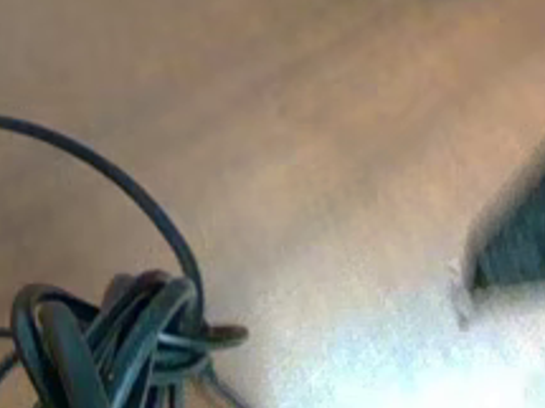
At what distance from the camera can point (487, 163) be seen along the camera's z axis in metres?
0.50

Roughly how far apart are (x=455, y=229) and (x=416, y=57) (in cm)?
10.9

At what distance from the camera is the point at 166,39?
1.316 ft

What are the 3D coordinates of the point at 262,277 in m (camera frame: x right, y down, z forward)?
(-0.006, 0.033, 0.374)

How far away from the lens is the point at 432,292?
16.92 inches

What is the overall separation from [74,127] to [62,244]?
5.6 centimetres

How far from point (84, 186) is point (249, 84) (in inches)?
4.52

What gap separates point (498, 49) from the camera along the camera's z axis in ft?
1.81

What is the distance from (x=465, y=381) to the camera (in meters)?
0.42

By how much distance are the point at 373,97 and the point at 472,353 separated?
14.4 centimetres

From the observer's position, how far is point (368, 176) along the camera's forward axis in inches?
17.31

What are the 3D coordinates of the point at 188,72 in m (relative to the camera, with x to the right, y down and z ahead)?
(-0.042, -0.064, 0.400)

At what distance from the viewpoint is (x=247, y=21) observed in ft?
1.43

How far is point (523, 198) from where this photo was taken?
181mm

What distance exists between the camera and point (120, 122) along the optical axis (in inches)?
14.40

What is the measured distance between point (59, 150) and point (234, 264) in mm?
92

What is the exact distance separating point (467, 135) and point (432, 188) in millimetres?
54

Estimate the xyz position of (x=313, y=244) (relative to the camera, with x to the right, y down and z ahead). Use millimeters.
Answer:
(17, 19, 399)
